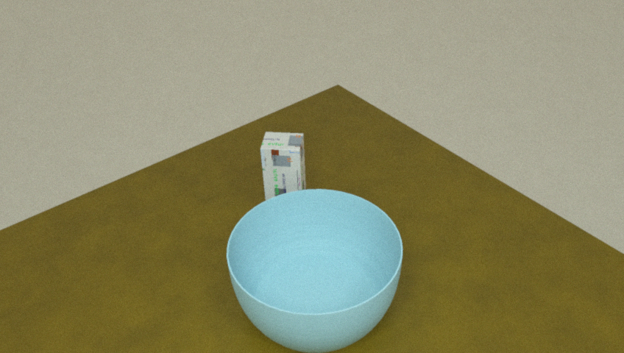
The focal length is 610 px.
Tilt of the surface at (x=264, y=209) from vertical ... 1°
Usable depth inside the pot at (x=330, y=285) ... 4.3 inches
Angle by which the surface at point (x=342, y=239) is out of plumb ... 22°
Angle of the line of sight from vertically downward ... 52°
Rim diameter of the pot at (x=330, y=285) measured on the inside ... 9.0 inches
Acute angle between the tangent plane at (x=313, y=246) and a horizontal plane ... 61°
